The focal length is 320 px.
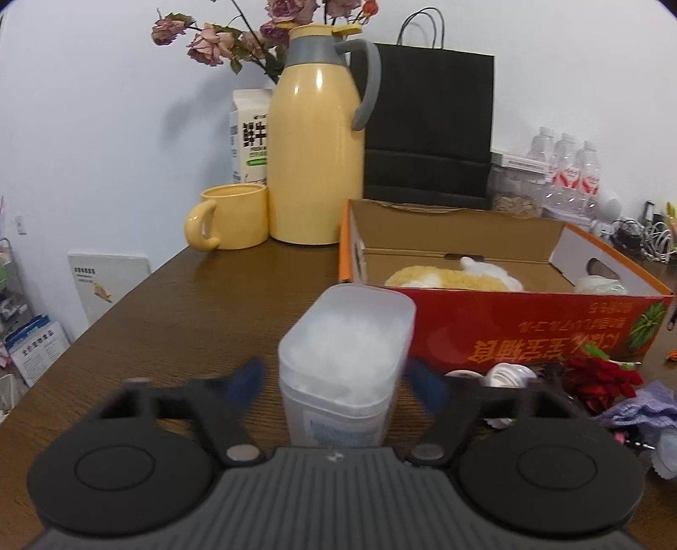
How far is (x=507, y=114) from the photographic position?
20.54 inches

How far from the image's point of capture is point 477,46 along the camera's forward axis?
0.465m

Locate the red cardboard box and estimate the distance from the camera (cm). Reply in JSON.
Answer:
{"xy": [508, 334], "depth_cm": 18.5}

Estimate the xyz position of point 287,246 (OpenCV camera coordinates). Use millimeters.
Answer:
(-67, -50, 428)

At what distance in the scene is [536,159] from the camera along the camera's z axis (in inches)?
20.60

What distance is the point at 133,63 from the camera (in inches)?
21.25

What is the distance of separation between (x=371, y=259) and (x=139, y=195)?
683mm

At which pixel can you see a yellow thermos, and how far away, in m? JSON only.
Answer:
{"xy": [317, 148], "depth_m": 0.371}

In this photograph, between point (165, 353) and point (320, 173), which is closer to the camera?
point (165, 353)

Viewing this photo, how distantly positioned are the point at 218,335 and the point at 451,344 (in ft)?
0.590

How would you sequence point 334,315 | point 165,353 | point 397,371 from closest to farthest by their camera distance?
1. point 397,371
2. point 334,315
3. point 165,353

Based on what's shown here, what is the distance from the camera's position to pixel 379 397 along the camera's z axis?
98mm

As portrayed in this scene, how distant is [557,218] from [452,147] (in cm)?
24.1

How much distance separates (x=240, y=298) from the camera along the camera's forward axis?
11.88 inches

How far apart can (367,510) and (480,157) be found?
1.814 feet

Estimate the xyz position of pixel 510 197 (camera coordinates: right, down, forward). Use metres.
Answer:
(0.307, -0.150, 0.484)

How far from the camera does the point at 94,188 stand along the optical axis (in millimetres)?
706

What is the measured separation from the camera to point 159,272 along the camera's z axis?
13.82 inches
